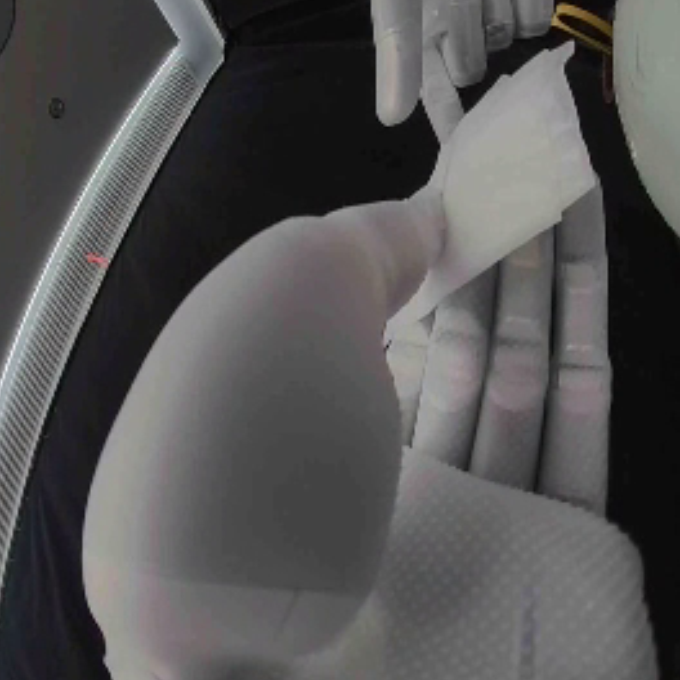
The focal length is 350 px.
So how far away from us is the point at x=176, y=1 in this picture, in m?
1.202
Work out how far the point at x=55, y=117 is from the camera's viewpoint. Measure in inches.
38.3
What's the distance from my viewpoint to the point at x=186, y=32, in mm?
1308
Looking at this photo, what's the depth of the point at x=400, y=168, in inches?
33.2
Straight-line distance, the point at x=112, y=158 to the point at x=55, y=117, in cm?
29.4
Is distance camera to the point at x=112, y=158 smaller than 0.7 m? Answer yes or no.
No
